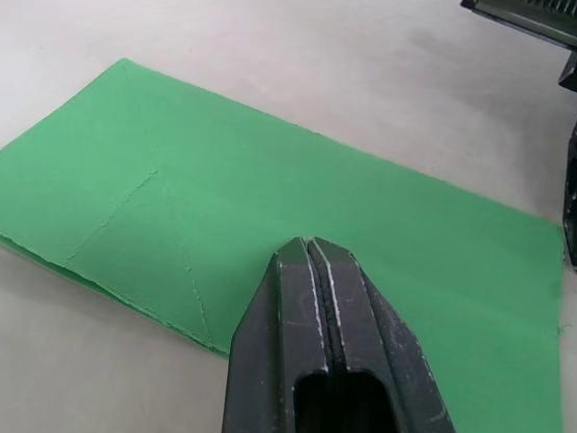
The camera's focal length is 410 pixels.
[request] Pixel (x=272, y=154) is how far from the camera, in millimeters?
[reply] 121mm
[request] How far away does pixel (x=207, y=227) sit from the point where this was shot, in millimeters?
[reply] 103mm
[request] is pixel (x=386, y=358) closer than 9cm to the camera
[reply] yes
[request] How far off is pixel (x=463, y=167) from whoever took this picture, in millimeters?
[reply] 137mm
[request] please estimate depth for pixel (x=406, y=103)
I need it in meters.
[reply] 0.15m
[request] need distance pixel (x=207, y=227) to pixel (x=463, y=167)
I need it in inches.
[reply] 3in
